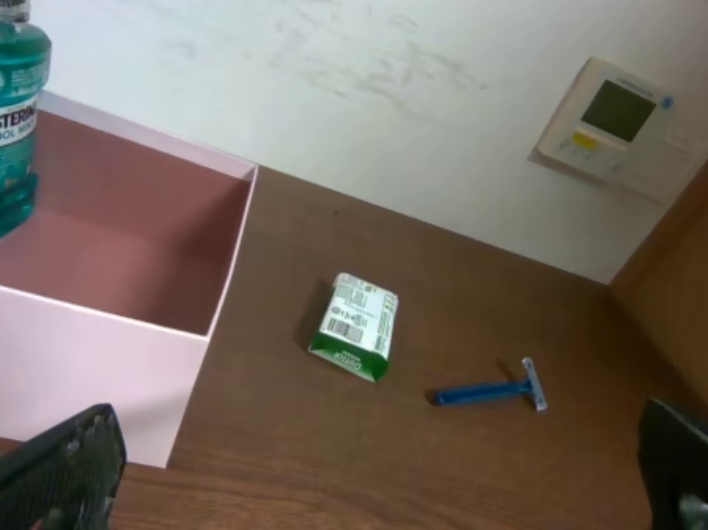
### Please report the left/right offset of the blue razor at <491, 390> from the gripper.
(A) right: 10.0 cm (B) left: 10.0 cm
A

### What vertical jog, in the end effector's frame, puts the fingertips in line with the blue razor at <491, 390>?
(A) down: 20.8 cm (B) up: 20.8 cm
A

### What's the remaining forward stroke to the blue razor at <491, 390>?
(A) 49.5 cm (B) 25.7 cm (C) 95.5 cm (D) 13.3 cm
B

